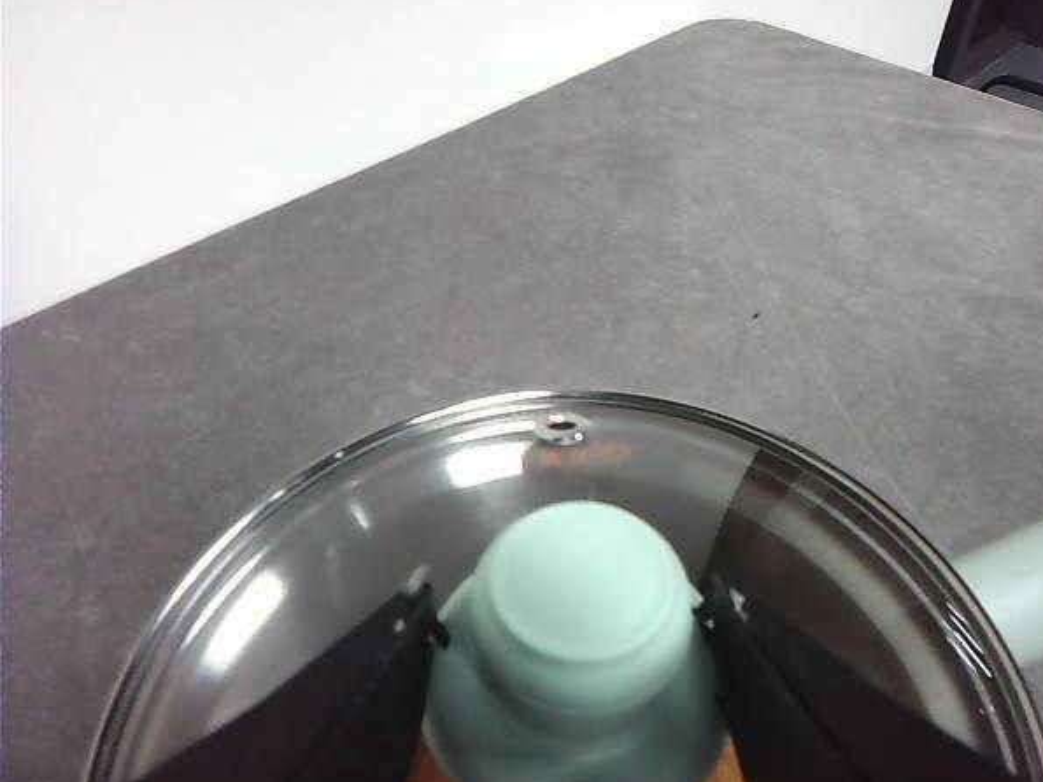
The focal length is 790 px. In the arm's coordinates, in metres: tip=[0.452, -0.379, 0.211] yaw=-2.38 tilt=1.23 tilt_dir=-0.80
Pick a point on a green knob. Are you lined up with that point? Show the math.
Green knob: at (579, 639)
Where the gripper would land if lowered vertically: (580, 604)
Error right in the image ~ 0.000 m
Error up in the image ~ -0.013 m
Image right, in the arm's axes = (cos(yaw), sin(yaw)) = (cos(-2.38), sin(-2.38)) = (-0.724, -0.690)
Image up, in the arm's axes = (-sin(yaw), cos(yaw)) = (0.690, -0.724)
Move = error right * image right + error up * image up = 0.000 * (-0.724, -0.690) + (-0.013) * (0.690, -0.724) = (-0.009, 0.009) m
Goal = tip + move = (0.452, -0.379) + (-0.009, 0.009) = (0.443, -0.370) m
Distance to move = sqrt((-0.009)**2 + 0.009**2) = 0.013 m
Lined up (within 0.02 m)? 0.013 < 0.02, so yes
